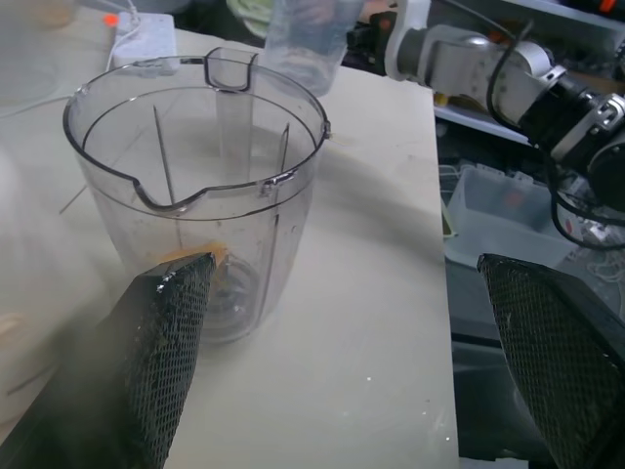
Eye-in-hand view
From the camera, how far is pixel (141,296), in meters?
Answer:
0.066
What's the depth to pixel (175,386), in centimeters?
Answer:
6.9
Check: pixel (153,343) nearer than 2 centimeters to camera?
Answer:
No
